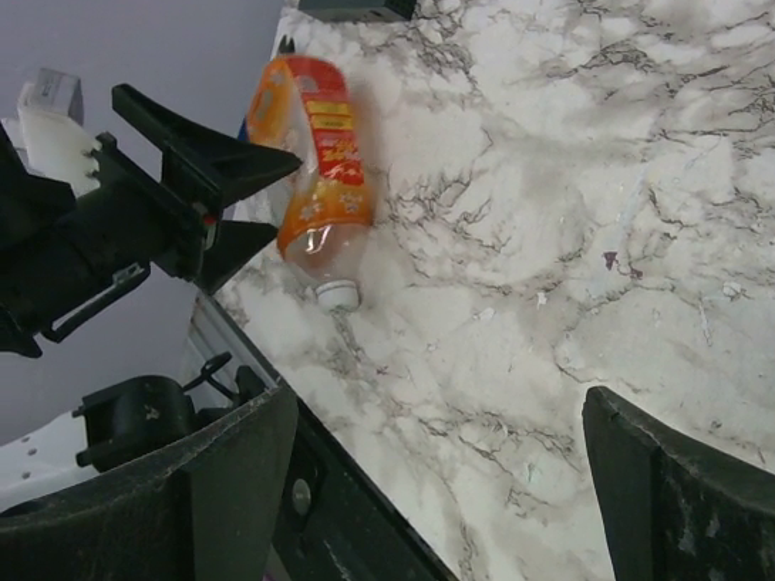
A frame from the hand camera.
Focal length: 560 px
[INFO] fingertip distance (the bottle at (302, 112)): 34 cm
[INFO] end effector to the cap axial: 22 cm
[INFO] the cap side-to-side offset from the fingertips: left: 9 cm
